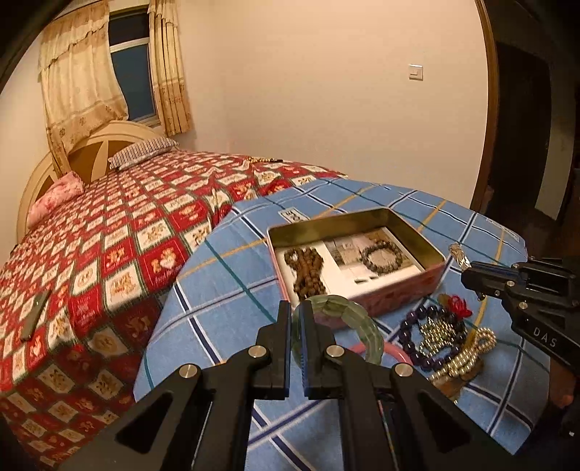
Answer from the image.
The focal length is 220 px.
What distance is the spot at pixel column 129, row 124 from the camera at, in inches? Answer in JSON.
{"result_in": 54.7}
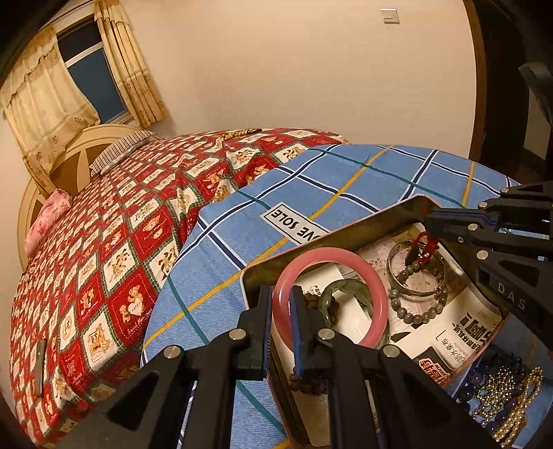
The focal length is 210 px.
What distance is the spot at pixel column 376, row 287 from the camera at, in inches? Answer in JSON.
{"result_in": 5.1}
